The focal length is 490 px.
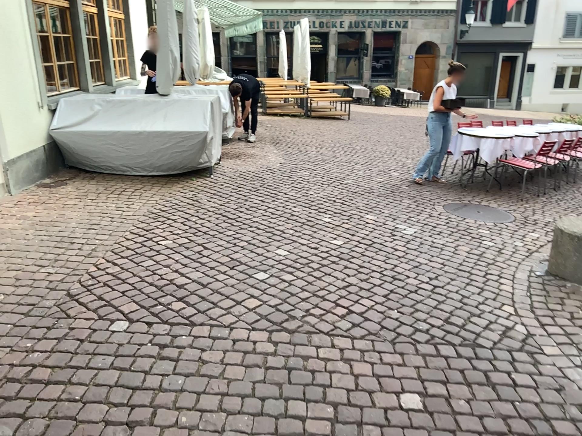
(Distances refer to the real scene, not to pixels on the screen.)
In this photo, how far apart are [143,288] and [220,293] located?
493 mm

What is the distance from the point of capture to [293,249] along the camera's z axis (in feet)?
12.7

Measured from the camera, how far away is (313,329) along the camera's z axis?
8.89 ft

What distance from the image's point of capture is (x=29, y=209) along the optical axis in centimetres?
459

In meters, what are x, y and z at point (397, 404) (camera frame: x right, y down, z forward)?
(0.49, 0.81, 2.11)

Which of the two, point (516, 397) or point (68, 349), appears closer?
point (516, 397)

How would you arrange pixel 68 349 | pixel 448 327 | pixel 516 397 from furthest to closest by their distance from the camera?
pixel 448 327, pixel 68 349, pixel 516 397

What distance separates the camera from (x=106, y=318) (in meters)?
2.71

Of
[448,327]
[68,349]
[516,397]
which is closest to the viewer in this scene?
[516,397]

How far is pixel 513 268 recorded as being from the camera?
3.88m

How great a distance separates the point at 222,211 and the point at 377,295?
2.06 m

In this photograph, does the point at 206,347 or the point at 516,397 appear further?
the point at 206,347

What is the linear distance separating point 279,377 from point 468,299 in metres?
1.59

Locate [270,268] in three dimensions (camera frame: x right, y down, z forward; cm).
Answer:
(-11, 36, 349)

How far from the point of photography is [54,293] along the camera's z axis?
299 centimetres

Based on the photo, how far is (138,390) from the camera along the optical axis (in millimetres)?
2107

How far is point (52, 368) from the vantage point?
226 cm

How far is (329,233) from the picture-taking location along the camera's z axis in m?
4.30

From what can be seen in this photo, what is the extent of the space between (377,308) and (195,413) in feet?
4.57

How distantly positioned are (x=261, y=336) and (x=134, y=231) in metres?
1.93

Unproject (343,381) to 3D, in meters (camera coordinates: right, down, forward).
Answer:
(0.27, 0.76, 2.26)

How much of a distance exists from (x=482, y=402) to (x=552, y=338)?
3.03 feet
